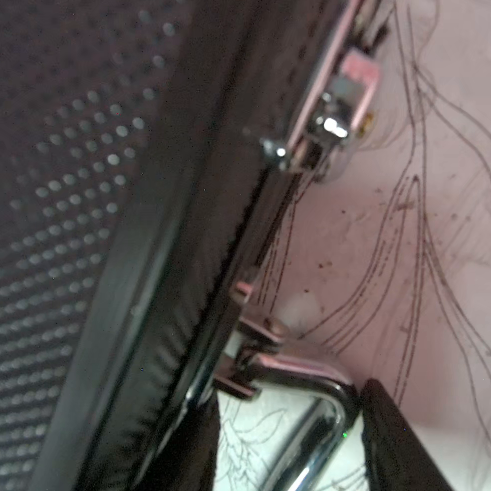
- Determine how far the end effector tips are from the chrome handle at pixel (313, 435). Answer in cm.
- Approximately 1.5 cm.
